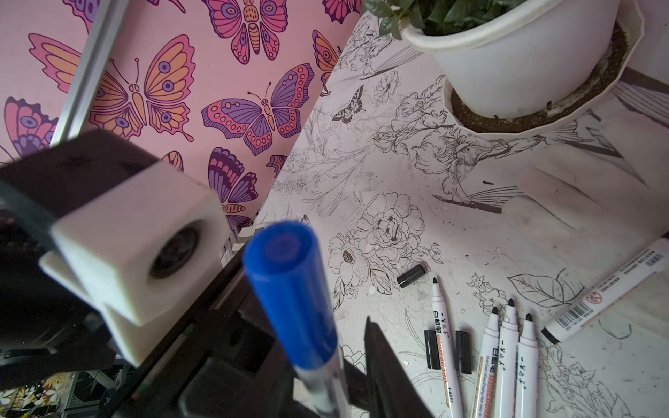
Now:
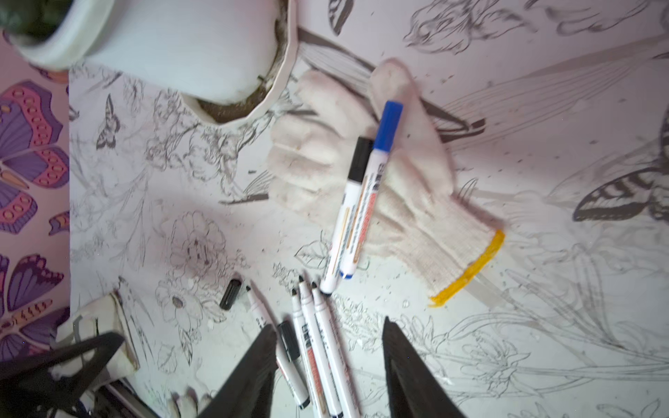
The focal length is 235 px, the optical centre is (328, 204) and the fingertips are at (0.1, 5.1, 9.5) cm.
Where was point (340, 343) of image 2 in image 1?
[538, 395]
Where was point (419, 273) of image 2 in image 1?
out of view
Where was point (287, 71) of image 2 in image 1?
[589, 105]
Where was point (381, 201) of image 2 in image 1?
out of view
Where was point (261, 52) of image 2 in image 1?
[570, 82]
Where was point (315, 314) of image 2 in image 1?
[517, 345]
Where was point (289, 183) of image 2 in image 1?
[544, 208]
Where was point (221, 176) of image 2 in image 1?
[447, 175]
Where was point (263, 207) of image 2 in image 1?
[486, 218]
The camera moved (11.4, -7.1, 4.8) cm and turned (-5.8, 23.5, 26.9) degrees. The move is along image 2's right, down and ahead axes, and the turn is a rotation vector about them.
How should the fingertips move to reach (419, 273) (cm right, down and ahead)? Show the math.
Same point in image 1: out of view, so can't triangulate
Depth by eye ≈ 18.5 cm
Right of the camera ≈ 7.2 cm
Down from the camera ≈ 5.0 cm
From the fingertips = (right, down, depth) - fingertips = (7.2, 5.0, 18.5) - (0.1, 5.1, 9.5) = (7.1, -0.1, 9.0) cm
Between the fingers? no
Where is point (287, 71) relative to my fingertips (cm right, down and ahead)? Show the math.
Same point in image 1: (589, 105)
Lens distortion: small
Corrected for the turn = (589, 105) rotated by (5.8, -23.5, -26.9) degrees = (389, 35)
Shift in x = 389 - 287 = 102 px
Pixels from centre = 389 - 328 = 61 px
Depth = (focal length * move right - pixels from centre * move ahead) / shift = (235 * 11.4 - 61 * 4.8) / 102 = (2679 - 292.8) / 102 = 2386.2 / 102 = 23.4 cm
Right of the camera ≈ -4.1 cm
Down from the camera ≈ -12.4 cm
From the fingertips = (right, down, depth) - fingertips = (-4.1, -12.4, 23.4) - (0.1, 5.1, 9.5) = (-4.2, -17.5, 13.9) cm
Between the fingers? no
